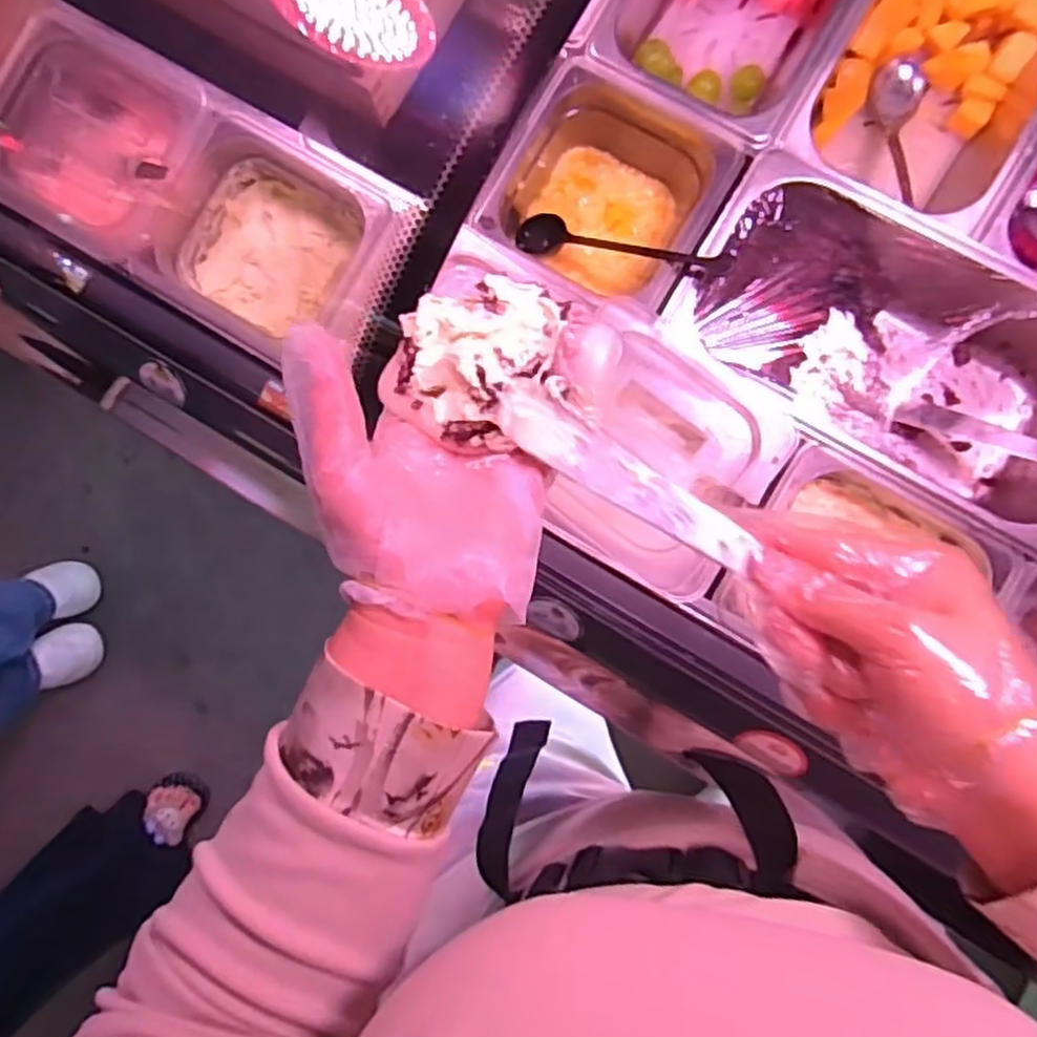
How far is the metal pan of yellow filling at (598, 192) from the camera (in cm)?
61.3
